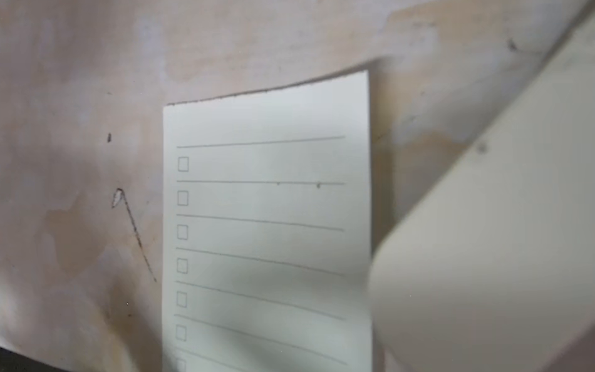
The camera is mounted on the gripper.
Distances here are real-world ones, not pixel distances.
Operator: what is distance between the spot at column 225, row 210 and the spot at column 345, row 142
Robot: approximately 41 millimeters
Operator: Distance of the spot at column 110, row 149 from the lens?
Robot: approximately 150 millimeters
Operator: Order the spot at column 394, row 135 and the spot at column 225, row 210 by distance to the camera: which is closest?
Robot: the spot at column 394, row 135
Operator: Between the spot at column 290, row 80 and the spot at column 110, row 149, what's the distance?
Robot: approximately 78 millimeters
